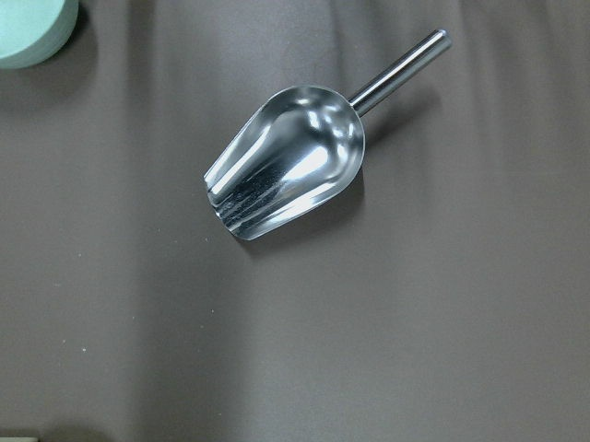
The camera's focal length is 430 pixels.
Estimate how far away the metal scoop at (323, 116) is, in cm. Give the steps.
Physical size ≈ 8.0 cm
Opposite edges: (293, 86), (362, 155)
Apparent size = √((362 − 293)² + (155 − 86)²) = 98 px
Distance = focal length × physical size / apparent size = 430 × 8.0 / 98 = 35.1 cm
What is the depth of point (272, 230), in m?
0.376
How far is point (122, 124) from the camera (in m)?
0.393
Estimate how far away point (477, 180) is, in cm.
37.3
